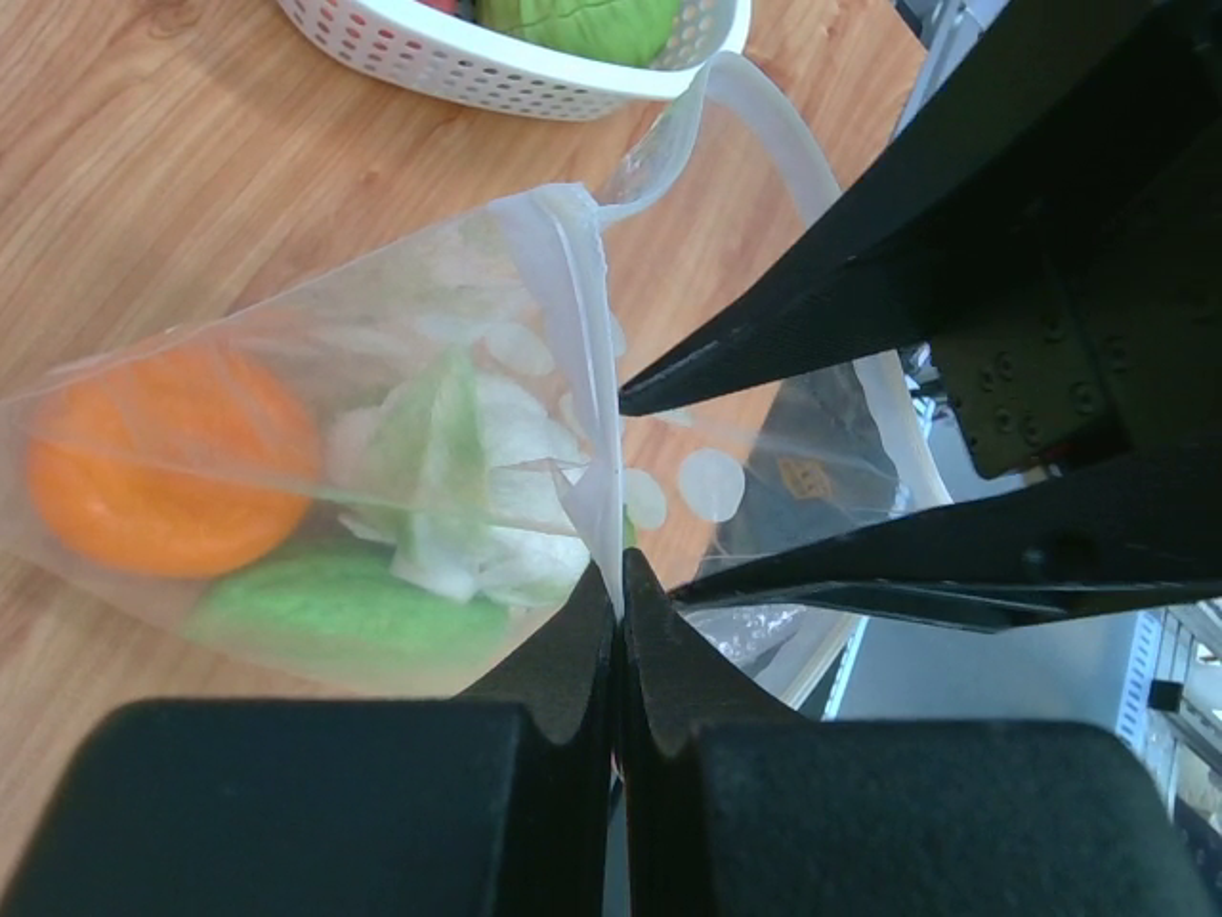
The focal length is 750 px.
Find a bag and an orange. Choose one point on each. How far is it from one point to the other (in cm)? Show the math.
Bag: at (354, 482), depth ≈ 27.0 cm
Orange: at (146, 444), depth ≈ 25.0 cm
Difference in the image plane ≈ 6.5 cm
Depth difference = 27.0 − 25.0 = 2.0 cm
Total distance = √(difference in the image plane² + depth difference²) = √(6.5² + 2.0²) = 6.8 cm
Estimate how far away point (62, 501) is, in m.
0.238
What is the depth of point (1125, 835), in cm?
3.0
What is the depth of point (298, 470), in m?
0.268
